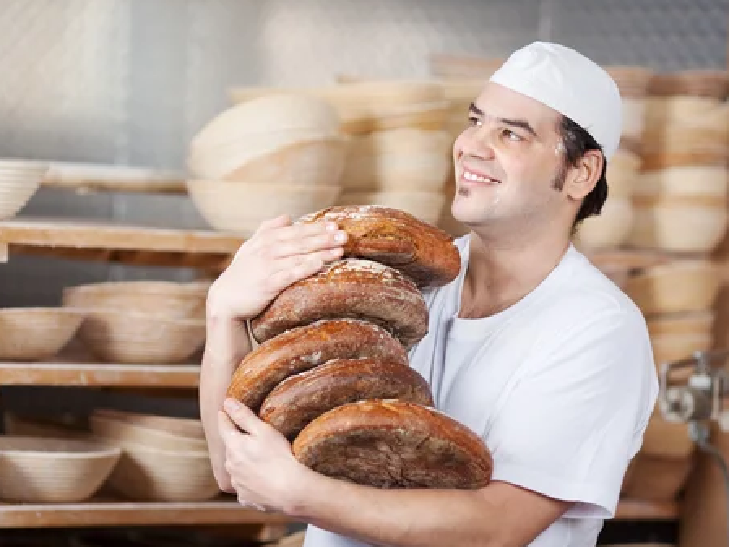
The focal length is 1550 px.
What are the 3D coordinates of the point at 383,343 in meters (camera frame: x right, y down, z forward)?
(0.03, 0.10, 2.18)

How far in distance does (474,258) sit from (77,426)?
199 centimetres

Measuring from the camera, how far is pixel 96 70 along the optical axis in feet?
15.5

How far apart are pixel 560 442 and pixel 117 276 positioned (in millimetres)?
2757

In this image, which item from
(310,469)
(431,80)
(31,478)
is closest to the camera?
(310,469)

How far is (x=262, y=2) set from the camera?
484 centimetres

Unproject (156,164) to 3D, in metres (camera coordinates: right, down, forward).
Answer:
(-0.64, -0.33, 4.78)

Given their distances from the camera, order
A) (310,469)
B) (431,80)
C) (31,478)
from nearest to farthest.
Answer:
(310,469) < (31,478) < (431,80)

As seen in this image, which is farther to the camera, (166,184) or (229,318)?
(166,184)

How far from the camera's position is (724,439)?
4.89 m

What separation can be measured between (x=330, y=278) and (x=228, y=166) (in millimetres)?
1695

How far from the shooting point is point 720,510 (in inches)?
192

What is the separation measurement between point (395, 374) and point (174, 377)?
1.70 meters

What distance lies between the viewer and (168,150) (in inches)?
188

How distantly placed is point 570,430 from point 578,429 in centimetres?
2

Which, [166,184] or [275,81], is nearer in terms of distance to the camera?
[166,184]

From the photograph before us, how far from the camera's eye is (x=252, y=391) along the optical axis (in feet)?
7.01

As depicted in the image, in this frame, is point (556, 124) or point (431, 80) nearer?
point (556, 124)

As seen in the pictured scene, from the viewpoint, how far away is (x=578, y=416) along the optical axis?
2.27 m

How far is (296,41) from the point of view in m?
4.86

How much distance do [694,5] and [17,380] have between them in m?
2.48

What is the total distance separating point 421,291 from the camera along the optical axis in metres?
2.42

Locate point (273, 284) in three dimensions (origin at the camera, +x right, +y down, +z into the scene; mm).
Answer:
(-128, 16, 2193)
